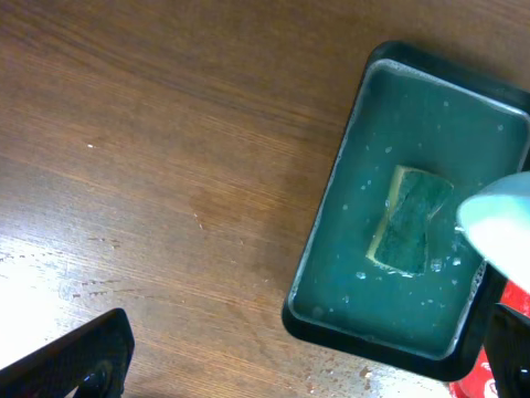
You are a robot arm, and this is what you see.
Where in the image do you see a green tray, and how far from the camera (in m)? (337,265), 0.346 meters
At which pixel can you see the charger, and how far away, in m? Not found.
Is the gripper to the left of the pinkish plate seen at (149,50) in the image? No pinkish plate visible.
